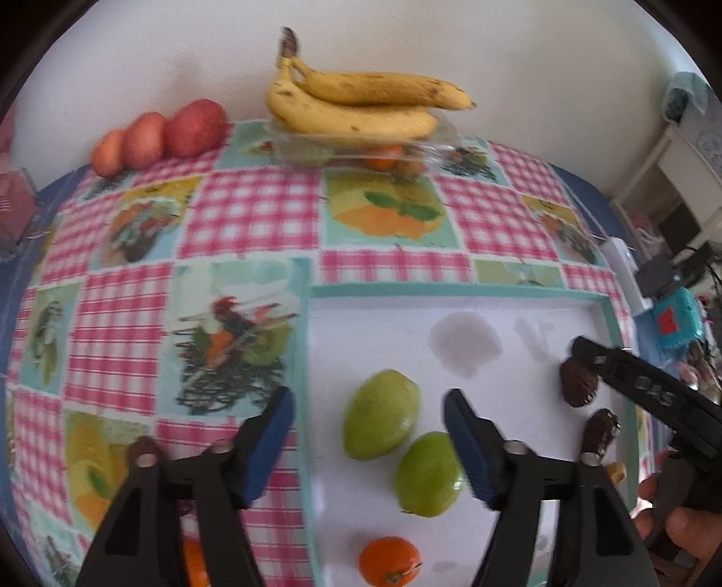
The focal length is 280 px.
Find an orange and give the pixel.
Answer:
(389, 560)

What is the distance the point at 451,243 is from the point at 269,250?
5.75 inches

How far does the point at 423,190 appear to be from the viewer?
0.250 m

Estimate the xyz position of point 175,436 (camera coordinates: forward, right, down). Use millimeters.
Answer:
(137, -124, 78)

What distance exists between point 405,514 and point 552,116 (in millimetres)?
542

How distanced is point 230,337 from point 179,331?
0.043 meters

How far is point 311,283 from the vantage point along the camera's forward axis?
191mm

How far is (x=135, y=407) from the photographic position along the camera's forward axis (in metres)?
0.137

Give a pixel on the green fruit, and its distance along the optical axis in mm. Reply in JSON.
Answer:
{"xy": [381, 420], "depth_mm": 132}

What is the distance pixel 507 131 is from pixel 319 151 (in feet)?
1.063

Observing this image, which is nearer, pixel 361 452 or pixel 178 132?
pixel 361 452

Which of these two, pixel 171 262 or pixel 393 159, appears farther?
pixel 393 159

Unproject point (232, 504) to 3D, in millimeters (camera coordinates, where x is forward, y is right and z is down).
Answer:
(53, -34, 48)

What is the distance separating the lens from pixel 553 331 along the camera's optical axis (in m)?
0.205

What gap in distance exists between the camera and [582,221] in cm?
30.0

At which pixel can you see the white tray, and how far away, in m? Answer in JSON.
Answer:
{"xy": [533, 312], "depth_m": 0.208}

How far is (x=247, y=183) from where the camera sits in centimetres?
22.5

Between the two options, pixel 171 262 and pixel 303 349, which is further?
pixel 171 262

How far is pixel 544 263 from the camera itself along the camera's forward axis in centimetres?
23.1

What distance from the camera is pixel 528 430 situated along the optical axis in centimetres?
16.7
